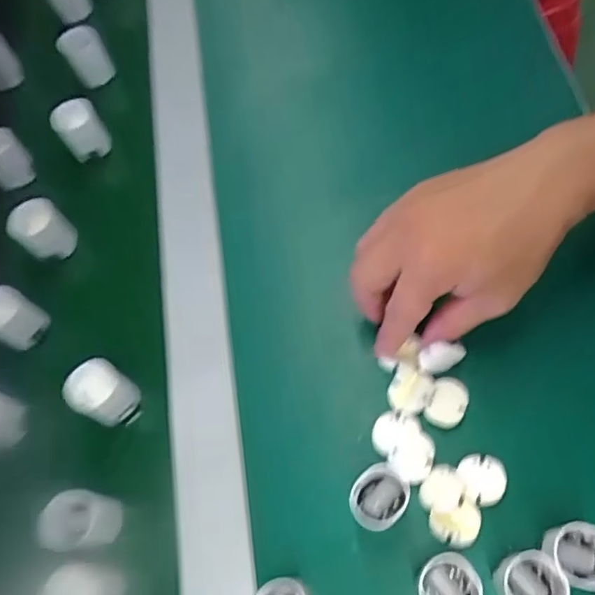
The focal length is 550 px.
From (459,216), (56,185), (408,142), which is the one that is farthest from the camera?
(408,142)

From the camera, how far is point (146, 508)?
682 mm

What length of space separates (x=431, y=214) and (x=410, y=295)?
4.5 cm

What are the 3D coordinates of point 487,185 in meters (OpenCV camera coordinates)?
(0.103, -0.060, 0.292)

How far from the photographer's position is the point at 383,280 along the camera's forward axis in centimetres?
31.4

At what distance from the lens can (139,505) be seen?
676 millimetres

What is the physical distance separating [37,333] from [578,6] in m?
0.95

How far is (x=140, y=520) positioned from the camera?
68.2 centimetres

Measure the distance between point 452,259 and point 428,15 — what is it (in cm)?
61.8

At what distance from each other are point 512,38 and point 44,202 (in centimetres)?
81.0

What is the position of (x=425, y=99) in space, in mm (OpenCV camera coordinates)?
(212, -321, 902)

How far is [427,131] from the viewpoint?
946 millimetres

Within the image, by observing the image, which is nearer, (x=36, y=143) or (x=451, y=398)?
(x=451, y=398)

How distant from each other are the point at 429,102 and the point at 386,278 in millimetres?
692

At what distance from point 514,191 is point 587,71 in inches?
35.69

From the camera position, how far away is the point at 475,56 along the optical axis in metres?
0.89

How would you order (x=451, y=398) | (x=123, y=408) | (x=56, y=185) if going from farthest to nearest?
(x=56, y=185) → (x=123, y=408) → (x=451, y=398)

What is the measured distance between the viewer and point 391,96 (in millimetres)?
878

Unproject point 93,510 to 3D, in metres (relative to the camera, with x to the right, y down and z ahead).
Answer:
(-0.118, 0.125, 0.323)

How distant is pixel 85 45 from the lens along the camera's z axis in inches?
19.09

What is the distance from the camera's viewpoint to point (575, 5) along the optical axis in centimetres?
89.5

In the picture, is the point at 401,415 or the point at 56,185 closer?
the point at 401,415

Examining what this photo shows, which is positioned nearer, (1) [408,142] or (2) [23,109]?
(2) [23,109]
